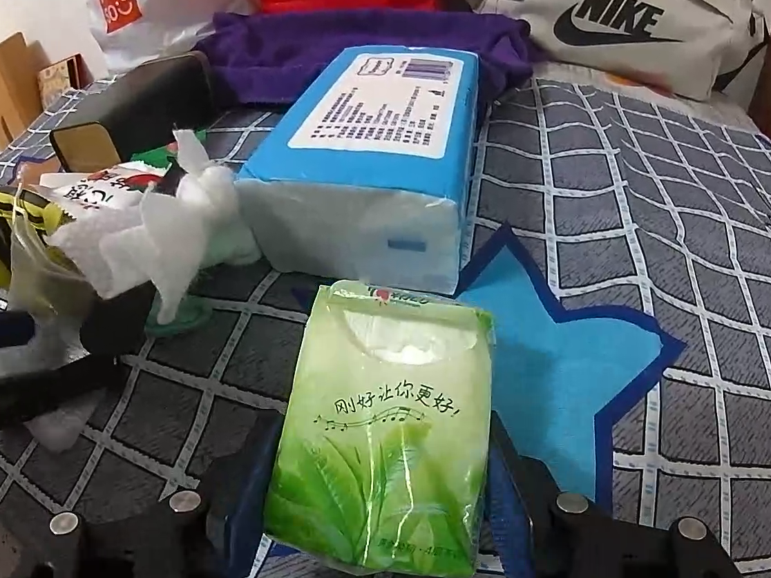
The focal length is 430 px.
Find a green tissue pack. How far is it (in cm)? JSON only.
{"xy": [383, 447], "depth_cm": 9.6}
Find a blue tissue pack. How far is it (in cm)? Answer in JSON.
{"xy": [356, 188], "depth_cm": 14.7}
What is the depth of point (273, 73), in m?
0.28
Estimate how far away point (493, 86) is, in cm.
24.2
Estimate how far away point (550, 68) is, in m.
0.36
